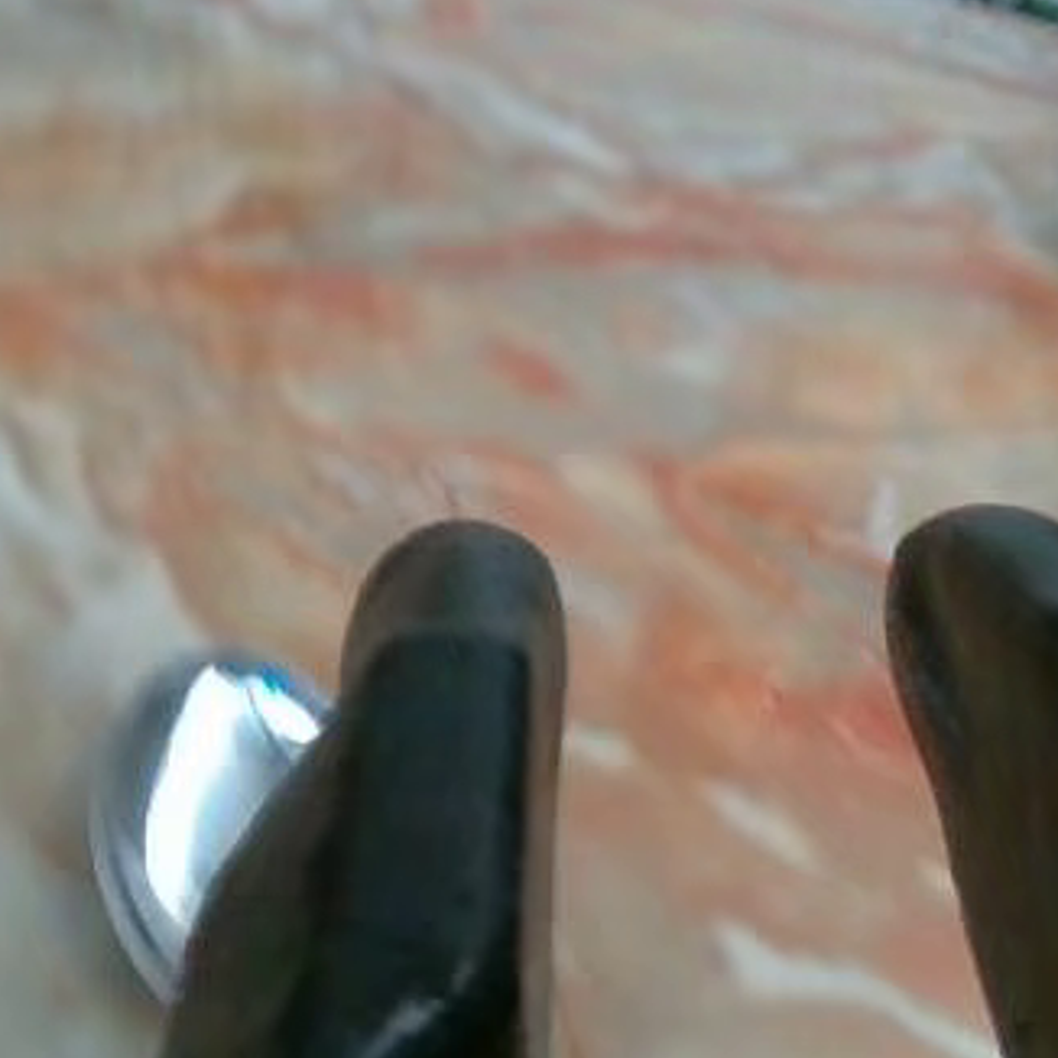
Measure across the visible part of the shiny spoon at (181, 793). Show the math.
True span ≈ 4.3 cm
Edges: (111, 920), (257, 659)
Span in the image = √((257 - 111)² + (920 - 659)²) = 299 px
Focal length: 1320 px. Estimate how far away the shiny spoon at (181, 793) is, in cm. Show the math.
Distance = focal length · true span / span in the image = 1320 · 4.3 / 299 = 19.0 cm
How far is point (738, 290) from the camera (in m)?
0.38
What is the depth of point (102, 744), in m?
0.20
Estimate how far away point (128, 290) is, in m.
0.31
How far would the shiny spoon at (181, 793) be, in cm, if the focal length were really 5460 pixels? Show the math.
Distance = focal length · true span / span in the image = 5460 · 4.3 / 299 = 78.5 cm
